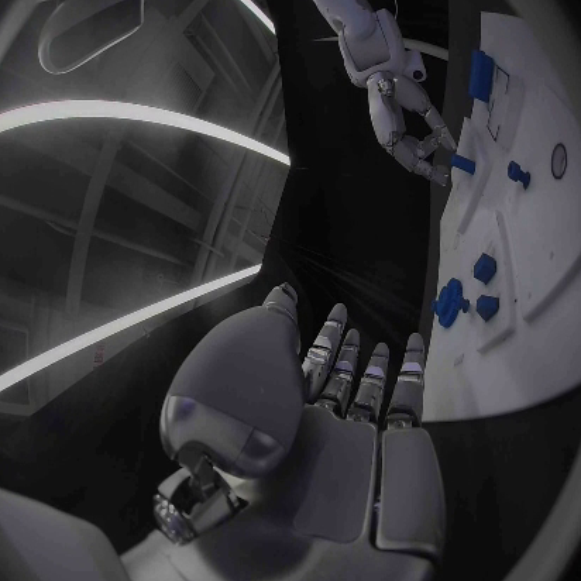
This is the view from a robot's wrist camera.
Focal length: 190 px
Operator: Given point x=129, y=168 and point x=168, y=278, return the one farther from the camera.
Robot: Point x=168, y=278.
Operator: Work out how far point x=179, y=179 is from the camera's viewpoint. Measure in m.
Robot: 1.85 m.
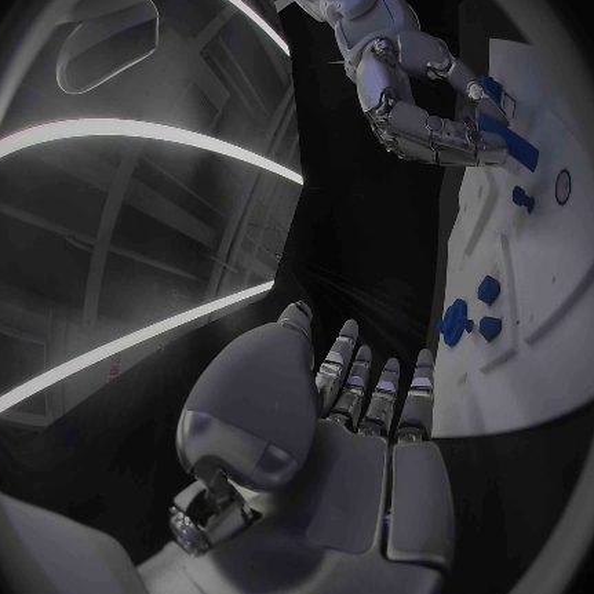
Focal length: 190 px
Operator: Given point x=226, y=171 and point x=302, y=219, return the one farther from the camera.
Robot: Point x=226, y=171.
Operator: Work out how far point x=234, y=195 is from the camera's viewpoint. Measure in m.
Robot: 2.30 m.
